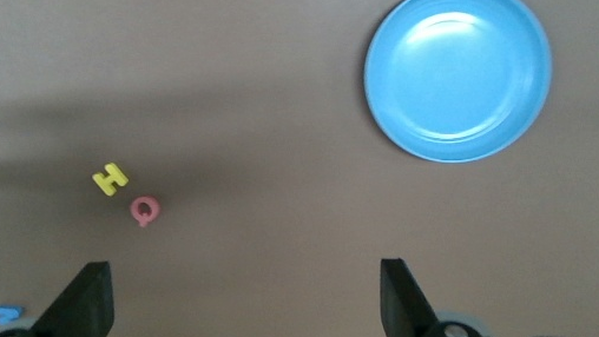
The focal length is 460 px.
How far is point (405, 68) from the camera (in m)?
0.51
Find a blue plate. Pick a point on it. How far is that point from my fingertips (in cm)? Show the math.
Where the fingertips would meet: at (247, 266), depth ≈ 16.4 cm
Blue plate: at (459, 66), depth ≈ 51.1 cm
Ahead = object depth − fingertip depth = 51.1 − 16.4 = 34.7 cm
Right of the fingertips ≈ 21.5 cm
Down from the fingertips ≈ -9.8 cm
Straight-line distance = √(ahead² + right² + down²) = √(34.7² + 21.5² + (-9.8)²) = 42.0 cm
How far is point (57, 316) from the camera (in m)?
0.11
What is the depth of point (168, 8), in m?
0.52
